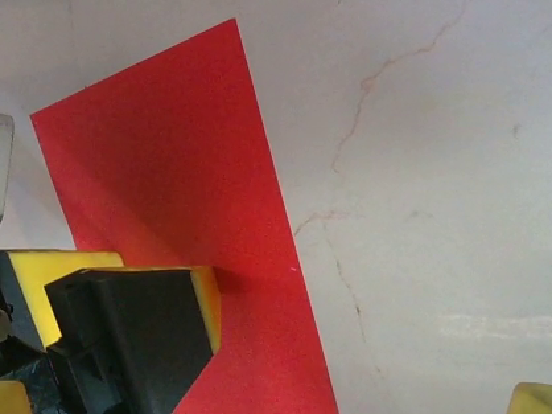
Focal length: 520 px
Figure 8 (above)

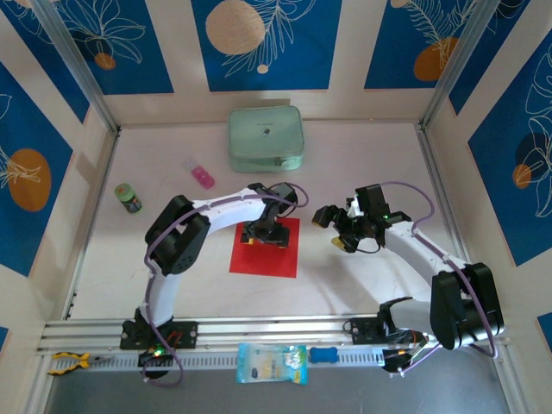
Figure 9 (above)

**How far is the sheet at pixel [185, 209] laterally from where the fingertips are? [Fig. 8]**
It's 3.6 cm to the left.

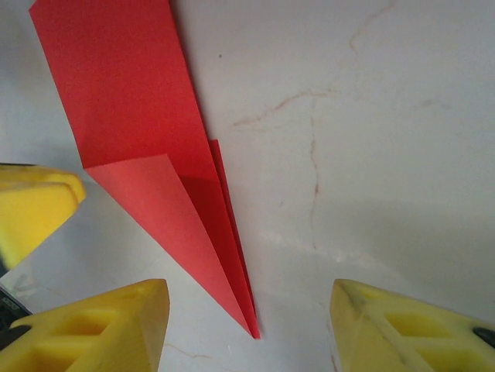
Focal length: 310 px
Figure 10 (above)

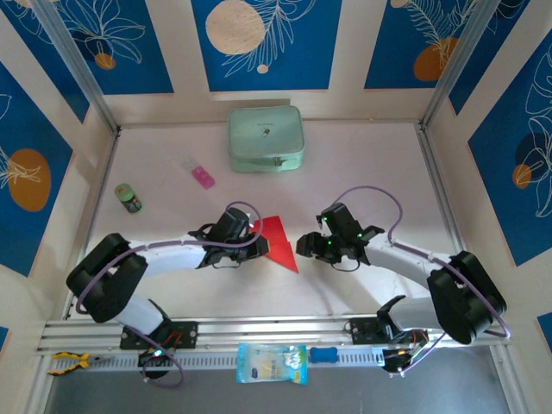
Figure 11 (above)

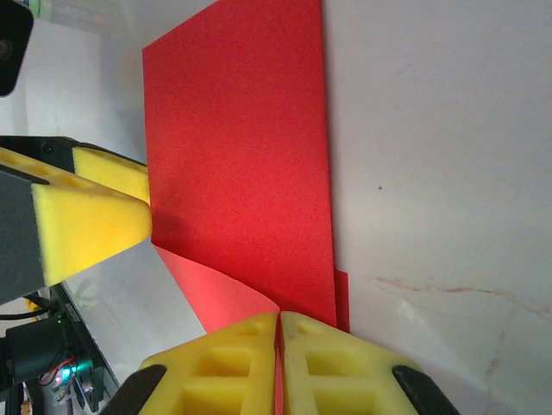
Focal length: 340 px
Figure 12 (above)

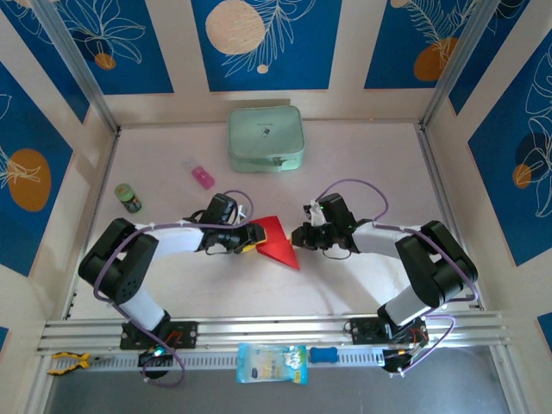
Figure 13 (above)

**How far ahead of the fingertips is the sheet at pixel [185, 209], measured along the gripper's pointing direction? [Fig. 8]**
Estimated 13.9 cm.

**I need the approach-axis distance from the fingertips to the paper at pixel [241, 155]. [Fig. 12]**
The paper at pixel [241, 155]: 6.8 cm.

